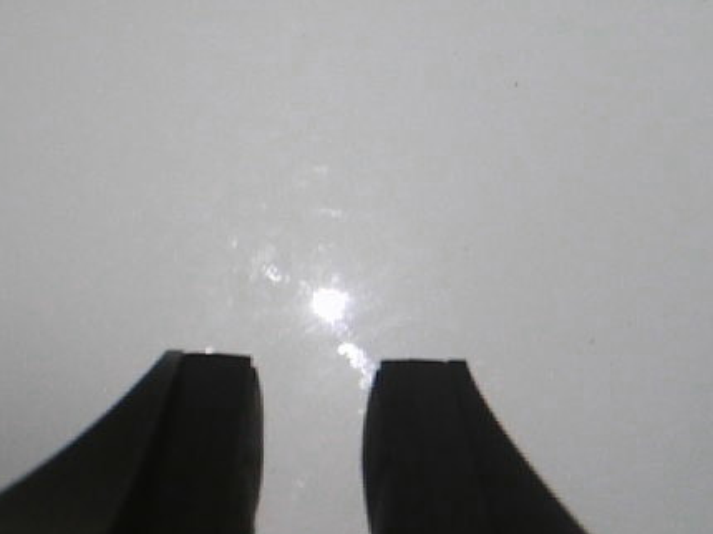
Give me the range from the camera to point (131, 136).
59.8cm.
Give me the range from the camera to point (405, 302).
51.1cm.
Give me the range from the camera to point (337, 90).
60.2cm.
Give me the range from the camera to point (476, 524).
8.3cm.
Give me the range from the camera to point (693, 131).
55.4cm.
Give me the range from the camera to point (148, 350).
51.1cm.
